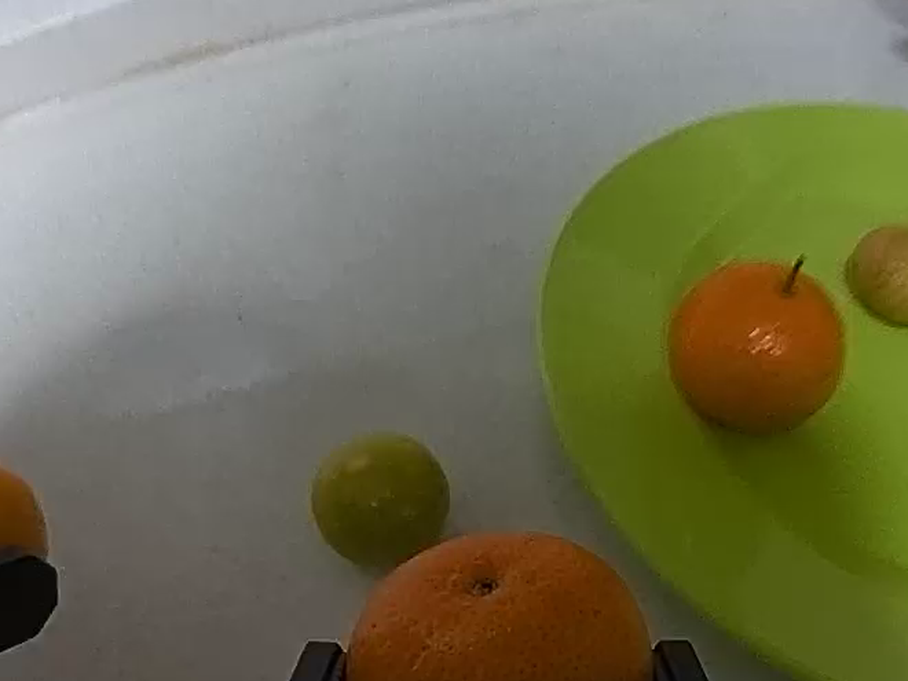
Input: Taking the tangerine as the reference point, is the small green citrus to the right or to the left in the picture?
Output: left
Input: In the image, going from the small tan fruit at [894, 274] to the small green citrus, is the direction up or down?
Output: down
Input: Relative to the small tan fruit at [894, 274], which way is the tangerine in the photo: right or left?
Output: left
